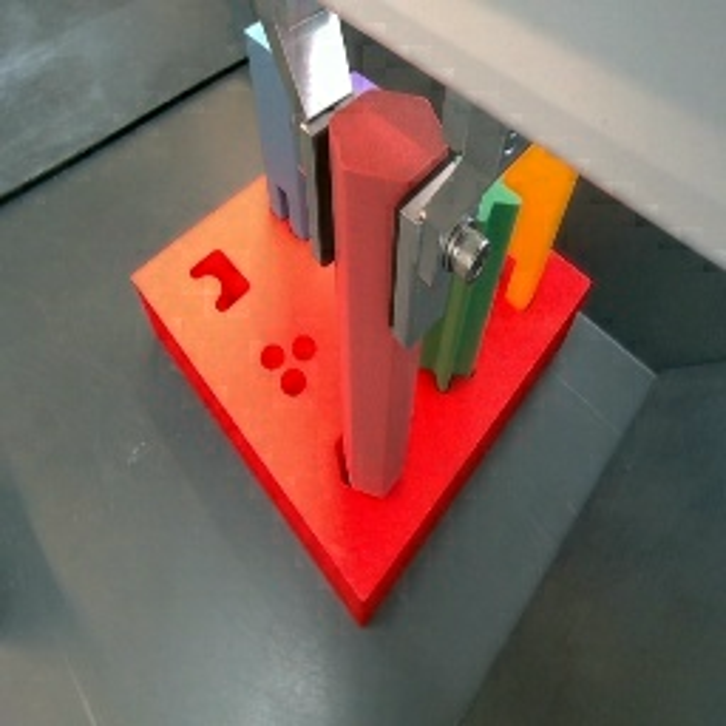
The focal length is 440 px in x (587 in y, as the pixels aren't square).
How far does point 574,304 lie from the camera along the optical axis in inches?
11.73

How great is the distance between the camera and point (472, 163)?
0.342 feet

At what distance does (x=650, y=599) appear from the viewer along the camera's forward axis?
0.21 m

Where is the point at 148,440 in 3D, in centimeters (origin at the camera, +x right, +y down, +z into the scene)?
(-14.3, 4.1, 30.6)

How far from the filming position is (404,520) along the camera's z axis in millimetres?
233

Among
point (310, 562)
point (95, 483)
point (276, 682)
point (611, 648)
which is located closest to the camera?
point (611, 648)

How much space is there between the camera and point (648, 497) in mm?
258

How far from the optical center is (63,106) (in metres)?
0.43

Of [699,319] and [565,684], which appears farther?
[699,319]

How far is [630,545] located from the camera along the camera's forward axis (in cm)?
24.2

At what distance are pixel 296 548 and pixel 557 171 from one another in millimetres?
222

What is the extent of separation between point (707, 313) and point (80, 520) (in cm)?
42.6

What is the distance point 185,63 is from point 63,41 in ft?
0.37

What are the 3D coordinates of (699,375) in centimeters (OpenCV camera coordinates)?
(23.8, 0.7, 30.3)

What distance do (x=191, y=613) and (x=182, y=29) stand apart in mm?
455

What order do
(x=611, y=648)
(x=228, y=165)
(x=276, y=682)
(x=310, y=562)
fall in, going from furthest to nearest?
(x=228, y=165) → (x=310, y=562) → (x=276, y=682) → (x=611, y=648)

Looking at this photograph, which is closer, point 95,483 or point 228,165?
point 95,483

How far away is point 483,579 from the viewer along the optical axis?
0.27 metres

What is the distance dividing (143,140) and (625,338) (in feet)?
1.55

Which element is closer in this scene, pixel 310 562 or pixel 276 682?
pixel 276 682

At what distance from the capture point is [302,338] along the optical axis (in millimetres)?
285

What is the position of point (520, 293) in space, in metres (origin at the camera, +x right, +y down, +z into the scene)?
(0.109, -0.034, 0.290)

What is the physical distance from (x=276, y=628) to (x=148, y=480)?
0.12 m
